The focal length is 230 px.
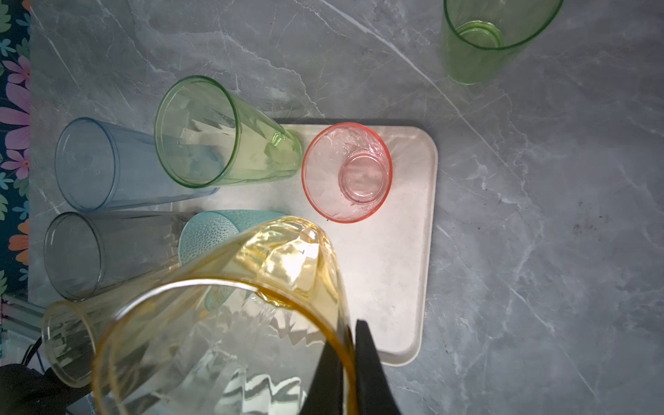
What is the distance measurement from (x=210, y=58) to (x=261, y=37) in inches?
3.53

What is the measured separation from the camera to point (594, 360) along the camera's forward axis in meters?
0.245

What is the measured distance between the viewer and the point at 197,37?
13.92 inches

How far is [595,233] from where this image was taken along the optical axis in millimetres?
241

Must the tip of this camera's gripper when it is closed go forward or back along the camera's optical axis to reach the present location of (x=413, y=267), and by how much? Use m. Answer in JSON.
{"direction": "forward", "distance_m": 0.189}

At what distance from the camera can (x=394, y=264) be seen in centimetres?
28.9

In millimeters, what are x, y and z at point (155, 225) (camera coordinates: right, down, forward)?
(-229, 28, 278)

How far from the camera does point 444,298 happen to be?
27.9 centimetres

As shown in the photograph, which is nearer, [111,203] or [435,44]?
[111,203]

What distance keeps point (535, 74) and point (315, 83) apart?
25.0cm

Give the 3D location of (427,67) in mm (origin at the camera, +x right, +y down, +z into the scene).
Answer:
(95, -146, 276)

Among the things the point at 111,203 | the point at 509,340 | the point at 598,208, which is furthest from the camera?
the point at 509,340

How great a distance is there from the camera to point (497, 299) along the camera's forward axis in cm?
26.6

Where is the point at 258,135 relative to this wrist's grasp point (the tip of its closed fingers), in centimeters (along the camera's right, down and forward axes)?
(-7.6, -10.3, 10.9)

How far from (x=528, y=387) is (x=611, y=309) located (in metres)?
0.117

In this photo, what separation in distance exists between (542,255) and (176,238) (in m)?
0.432

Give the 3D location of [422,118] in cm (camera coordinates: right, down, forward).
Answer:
(9.0, -9.1, 27.9)

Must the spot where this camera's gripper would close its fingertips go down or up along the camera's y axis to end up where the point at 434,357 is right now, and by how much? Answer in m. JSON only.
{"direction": "down", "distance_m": 0.130}

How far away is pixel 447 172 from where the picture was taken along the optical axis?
274 mm

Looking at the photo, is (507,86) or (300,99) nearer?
(507,86)

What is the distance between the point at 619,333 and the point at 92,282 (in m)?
0.526

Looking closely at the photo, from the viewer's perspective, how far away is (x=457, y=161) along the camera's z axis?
27.1 centimetres

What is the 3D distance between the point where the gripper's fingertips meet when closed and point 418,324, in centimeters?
22.5

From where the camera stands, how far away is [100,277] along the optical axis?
0.726 ft

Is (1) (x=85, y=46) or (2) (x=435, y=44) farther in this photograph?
(1) (x=85, y=46)

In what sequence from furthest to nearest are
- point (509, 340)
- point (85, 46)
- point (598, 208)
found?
point (85, 46), point (509, 340), point (598, 208)

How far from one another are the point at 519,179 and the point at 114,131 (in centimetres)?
40.9
